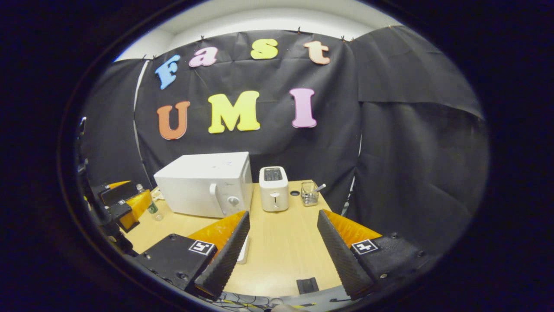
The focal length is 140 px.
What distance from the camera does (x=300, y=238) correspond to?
1.494ft

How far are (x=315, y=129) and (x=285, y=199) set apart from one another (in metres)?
0.587

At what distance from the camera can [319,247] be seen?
39.6 centimetres

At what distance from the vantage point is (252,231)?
0.494 meters

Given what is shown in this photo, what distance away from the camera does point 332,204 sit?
118.9 centimetres

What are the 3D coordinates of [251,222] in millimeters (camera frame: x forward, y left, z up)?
(545, 118, -313)

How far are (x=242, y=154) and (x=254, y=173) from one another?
0.315m

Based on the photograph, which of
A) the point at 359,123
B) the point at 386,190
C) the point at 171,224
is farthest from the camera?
the point at 359,123

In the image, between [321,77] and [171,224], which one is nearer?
[171,224]

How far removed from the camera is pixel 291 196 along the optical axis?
0.752m

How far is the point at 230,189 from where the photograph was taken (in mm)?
486

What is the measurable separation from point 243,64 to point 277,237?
3.844 ft

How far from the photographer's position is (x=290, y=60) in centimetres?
74.9

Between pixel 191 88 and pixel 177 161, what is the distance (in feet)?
2.010

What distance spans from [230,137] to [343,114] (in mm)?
830

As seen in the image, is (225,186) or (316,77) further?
(316,77)

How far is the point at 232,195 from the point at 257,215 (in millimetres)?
190

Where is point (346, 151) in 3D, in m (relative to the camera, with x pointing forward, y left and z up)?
(0.977, -0.527, 0.077)

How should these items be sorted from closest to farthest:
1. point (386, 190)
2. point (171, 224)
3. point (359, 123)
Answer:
point (171, 224) → point (386, 190) → point (359, 123)

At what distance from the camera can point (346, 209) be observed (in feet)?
4.121

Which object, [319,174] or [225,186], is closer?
[225,186]

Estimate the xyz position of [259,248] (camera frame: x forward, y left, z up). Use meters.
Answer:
(0.403, 0.068, -0.362)

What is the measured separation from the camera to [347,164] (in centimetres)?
101.3
